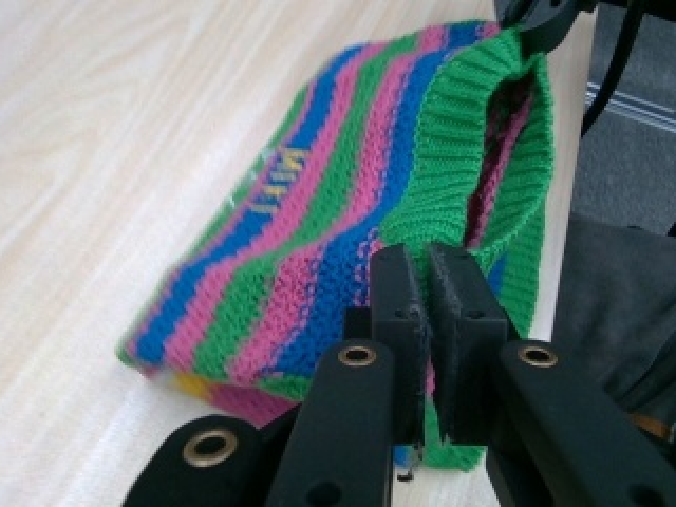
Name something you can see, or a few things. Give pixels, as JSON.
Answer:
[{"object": "striped knit hat", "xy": [353, 199]}]

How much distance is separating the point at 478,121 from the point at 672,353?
0.248m

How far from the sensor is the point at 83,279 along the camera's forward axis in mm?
193

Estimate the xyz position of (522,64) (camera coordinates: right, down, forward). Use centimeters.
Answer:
(5.7, -5.8, 13.5)

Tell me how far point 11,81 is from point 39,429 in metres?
0.180

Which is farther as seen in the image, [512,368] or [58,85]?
[58,85]

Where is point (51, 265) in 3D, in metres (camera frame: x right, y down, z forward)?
(-0.116, 0.005, 0.196)

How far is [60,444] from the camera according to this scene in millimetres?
164

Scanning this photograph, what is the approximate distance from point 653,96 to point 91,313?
1482 mm

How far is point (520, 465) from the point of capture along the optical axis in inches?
2.54

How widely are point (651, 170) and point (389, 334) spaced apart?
4.307ft

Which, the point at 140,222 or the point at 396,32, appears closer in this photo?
the point at 140,222

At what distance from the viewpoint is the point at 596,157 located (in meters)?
1.102

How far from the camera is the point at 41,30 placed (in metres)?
0.265

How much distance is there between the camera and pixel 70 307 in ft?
0.615

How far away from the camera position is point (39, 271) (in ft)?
0.639

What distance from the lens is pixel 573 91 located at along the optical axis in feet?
0.852

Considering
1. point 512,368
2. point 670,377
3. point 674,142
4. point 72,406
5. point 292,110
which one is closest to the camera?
point 512,368
